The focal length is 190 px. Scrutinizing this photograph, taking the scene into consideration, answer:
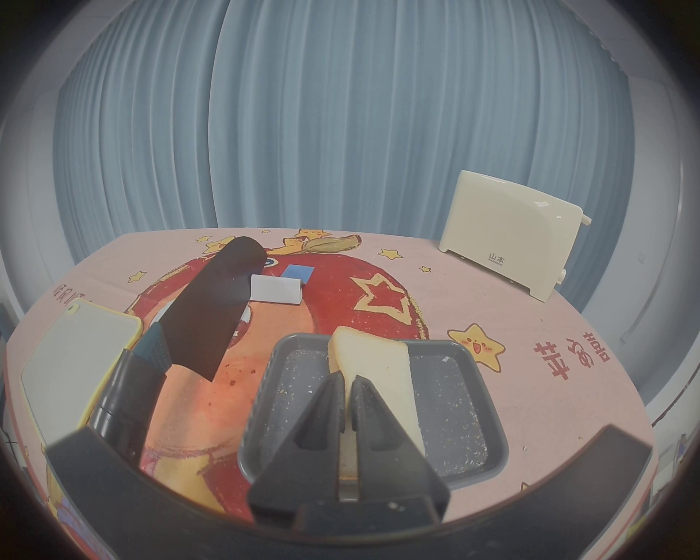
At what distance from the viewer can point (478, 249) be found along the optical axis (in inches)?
11.53

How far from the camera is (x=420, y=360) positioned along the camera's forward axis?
0.14 metres

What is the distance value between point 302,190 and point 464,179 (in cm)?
71.0

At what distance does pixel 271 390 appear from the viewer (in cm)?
10.7

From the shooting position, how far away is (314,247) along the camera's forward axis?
32.5 cm

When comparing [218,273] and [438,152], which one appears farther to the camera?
[438,152]

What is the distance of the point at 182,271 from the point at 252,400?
9.75 inches

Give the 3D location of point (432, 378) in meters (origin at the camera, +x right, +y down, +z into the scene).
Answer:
(0.061, 0.073, 0.124)

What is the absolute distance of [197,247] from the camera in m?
0.31

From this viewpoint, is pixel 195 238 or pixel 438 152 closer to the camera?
pixel 195 238

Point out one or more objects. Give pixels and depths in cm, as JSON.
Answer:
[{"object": "dark grey rectangular tray", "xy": [457, 413], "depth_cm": 10.0}, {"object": "pale bread slice", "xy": [373, 364], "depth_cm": 10.4}]

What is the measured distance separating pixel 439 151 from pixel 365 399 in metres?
0.96

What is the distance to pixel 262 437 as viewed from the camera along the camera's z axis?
8.3cm

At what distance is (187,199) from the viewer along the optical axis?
78.4cm

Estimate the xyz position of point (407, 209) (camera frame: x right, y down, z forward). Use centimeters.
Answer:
(27.4, -34.1, 85.8)

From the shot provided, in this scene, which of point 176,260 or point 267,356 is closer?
point 267,356

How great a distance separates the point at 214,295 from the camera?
12.8 centimetres

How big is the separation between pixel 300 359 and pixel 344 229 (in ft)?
2.70
